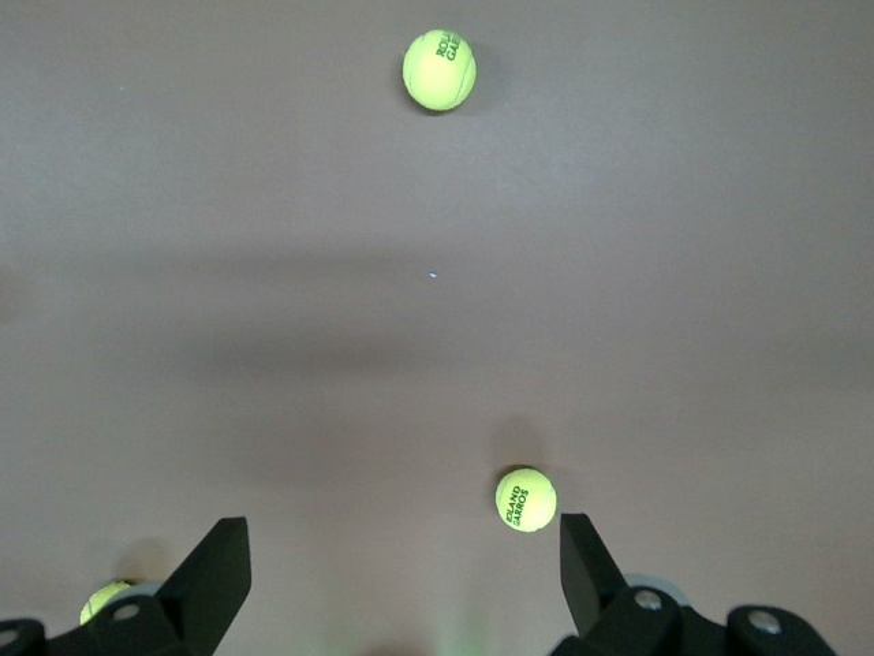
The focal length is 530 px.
Lining up the fingers on the tennis ball seen at (439, 60) means moving them 1.3 cm right and 26.2 cm up.
The forward offset of the tennis ball seen at (439, 60) from the gripper's fingertips along the gripper's axis is 33.5 cm.
